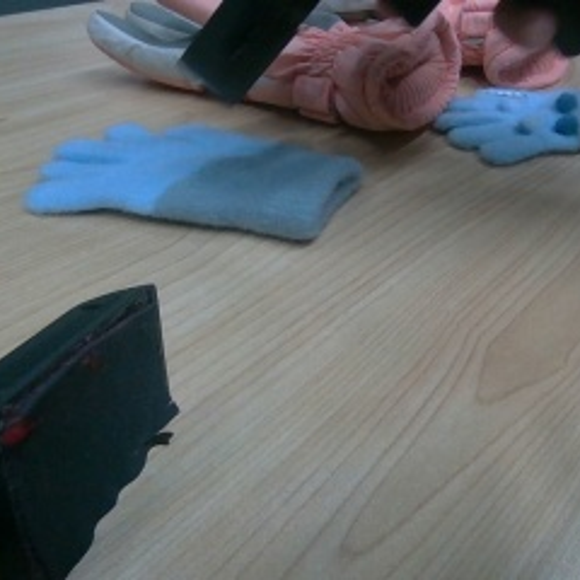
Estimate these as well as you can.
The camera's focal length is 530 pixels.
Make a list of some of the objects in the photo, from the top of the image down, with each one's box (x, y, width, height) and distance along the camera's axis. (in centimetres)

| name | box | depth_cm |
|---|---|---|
| pink glove | [440, 0, 128, 89] | 32.2 |
| pink glove | [160, 0, 302, 130] | 25.2 |
| light blue glove | [24, 123, 338, 119] | 21.8 |

